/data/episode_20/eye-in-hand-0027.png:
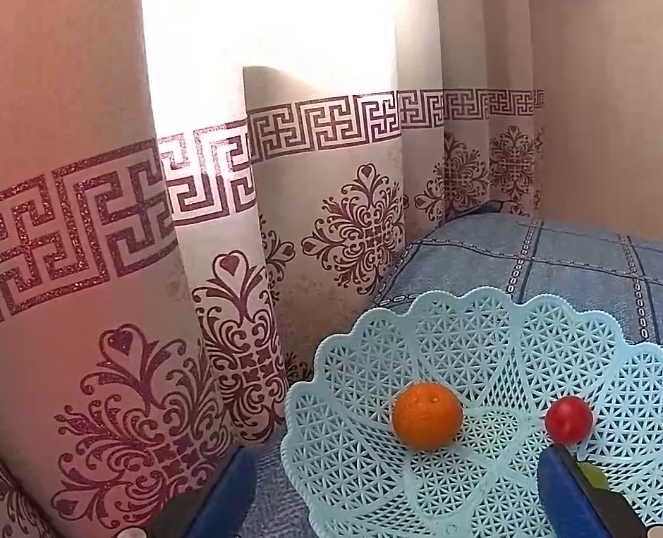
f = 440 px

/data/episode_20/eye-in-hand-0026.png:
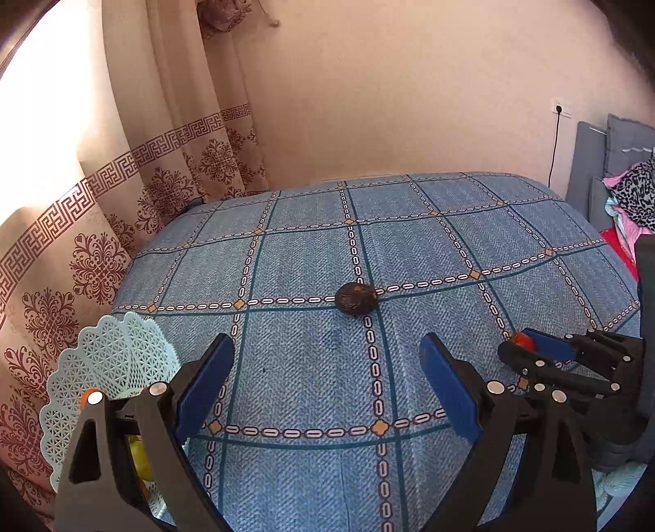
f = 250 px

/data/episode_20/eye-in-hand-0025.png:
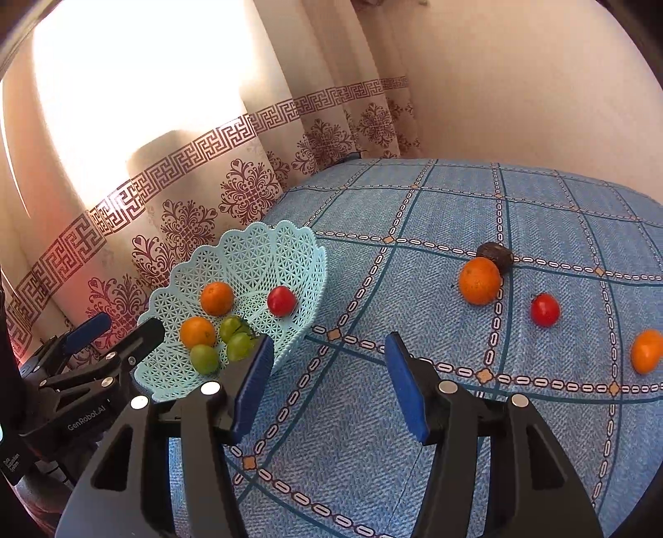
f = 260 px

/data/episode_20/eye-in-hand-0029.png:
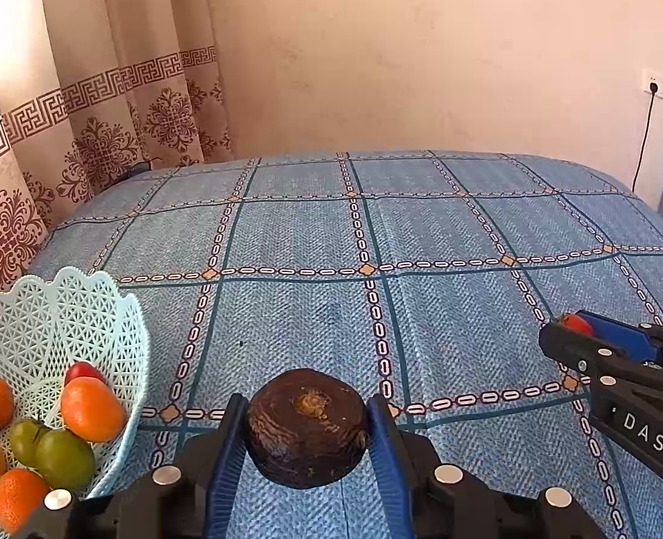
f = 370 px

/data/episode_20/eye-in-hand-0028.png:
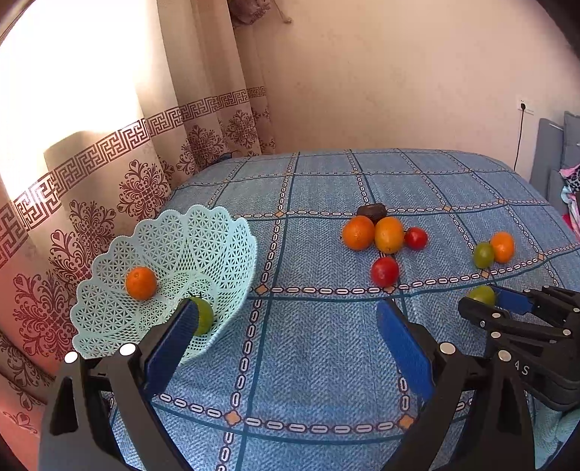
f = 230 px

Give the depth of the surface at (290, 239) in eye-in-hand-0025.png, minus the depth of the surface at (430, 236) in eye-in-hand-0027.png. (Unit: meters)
-0.230 metres.
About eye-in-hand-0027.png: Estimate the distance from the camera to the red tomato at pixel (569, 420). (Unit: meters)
0.201 metres.
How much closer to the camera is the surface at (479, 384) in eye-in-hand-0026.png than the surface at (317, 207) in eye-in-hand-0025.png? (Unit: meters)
0.313 metres.
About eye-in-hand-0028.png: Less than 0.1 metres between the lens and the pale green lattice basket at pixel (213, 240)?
Nope.
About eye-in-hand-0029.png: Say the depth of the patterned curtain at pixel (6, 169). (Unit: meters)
0.291 metres.
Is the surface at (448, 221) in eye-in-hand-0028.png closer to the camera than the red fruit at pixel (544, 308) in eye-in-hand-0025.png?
Nope.
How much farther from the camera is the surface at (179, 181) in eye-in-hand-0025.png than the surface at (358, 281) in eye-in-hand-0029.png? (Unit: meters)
0.089 metres.
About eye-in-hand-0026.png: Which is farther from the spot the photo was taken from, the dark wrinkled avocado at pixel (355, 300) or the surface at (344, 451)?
The dark wrinkled avocado at pixel (355, 300).
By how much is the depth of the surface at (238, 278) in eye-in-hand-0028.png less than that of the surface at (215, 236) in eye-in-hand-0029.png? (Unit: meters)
0.117 metres.
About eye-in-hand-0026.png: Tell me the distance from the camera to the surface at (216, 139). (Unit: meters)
0.583 metres.
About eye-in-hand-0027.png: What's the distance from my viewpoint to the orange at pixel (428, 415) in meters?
0.213 metres.
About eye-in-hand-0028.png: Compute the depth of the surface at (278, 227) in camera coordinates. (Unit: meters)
0.297 metres.
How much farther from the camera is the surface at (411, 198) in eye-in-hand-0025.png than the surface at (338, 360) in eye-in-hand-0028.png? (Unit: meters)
0.165 metres.
